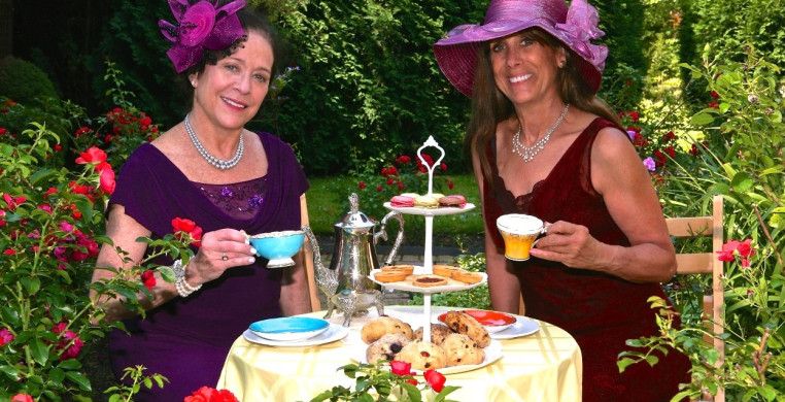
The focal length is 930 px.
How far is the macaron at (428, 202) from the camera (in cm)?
257.4
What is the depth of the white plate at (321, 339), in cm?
268.8
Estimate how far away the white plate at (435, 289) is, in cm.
242.8
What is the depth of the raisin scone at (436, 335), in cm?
264.1
